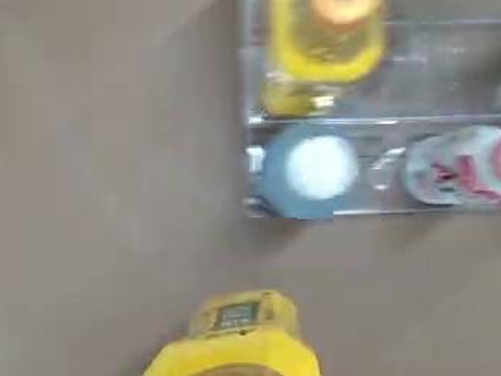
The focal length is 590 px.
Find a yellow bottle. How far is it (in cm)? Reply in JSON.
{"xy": [326, 11], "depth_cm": 27.4}
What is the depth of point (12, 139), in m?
0.57
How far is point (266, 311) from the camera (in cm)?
25.5
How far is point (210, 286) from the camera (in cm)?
59.4
